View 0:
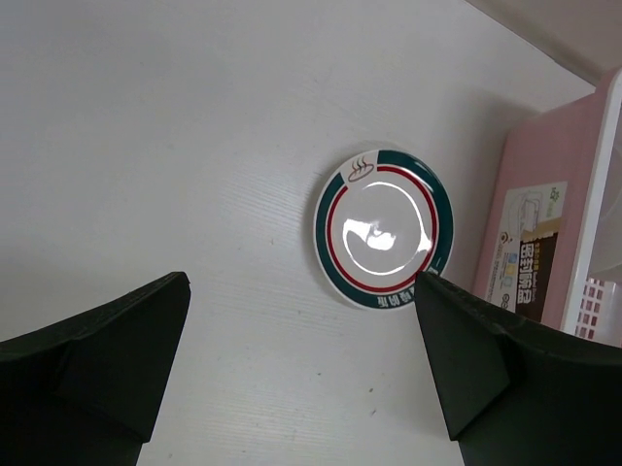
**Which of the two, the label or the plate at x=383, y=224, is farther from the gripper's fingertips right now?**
the label

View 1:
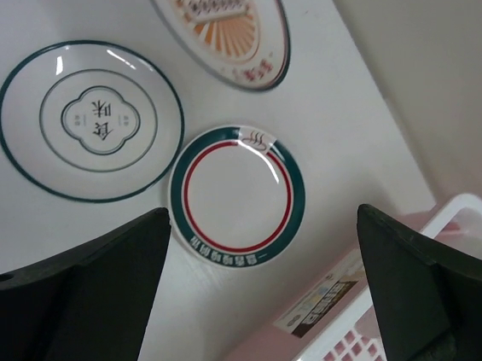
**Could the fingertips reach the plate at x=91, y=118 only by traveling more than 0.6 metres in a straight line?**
nope

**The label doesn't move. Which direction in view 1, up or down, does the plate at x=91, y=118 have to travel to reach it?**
down

